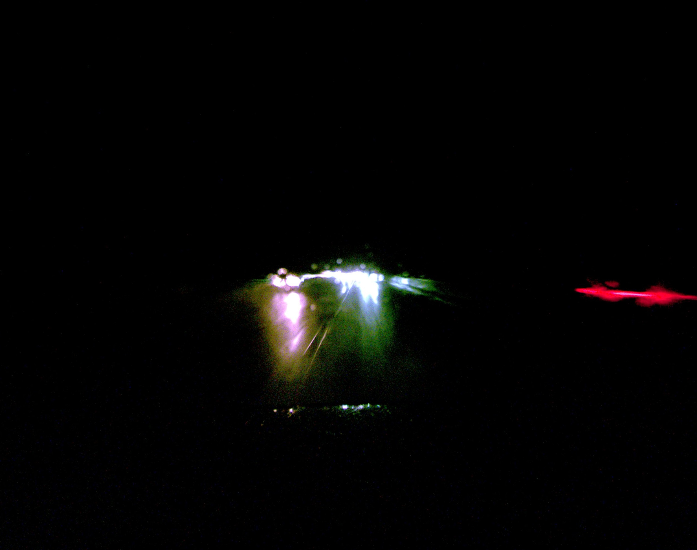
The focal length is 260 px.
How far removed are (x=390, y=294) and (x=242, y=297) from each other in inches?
415

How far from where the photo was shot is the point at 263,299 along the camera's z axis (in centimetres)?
1653

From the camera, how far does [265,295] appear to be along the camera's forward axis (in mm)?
19808

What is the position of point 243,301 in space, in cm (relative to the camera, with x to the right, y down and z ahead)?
(-654, 162, 1610)

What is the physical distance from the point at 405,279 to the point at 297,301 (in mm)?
11513

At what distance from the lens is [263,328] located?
315 inches

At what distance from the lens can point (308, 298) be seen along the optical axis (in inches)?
636

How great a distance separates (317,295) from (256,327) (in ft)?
32.2

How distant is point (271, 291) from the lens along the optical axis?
23.6m

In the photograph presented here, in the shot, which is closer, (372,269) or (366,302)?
(372,269)

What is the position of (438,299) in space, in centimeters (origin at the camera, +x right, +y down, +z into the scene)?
(452, 122, 1278)

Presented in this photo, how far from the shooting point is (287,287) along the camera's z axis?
2375 cm

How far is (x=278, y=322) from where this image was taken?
8733 mm

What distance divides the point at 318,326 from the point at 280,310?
13.8 ft

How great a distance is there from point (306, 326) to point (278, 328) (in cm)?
86

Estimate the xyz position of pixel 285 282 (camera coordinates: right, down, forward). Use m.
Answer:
(-5.79, 0.65, 23.80)

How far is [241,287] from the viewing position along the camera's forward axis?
26.4 meters

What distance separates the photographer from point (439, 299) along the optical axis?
12581 millimetres

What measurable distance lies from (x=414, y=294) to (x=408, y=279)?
5.10 metres
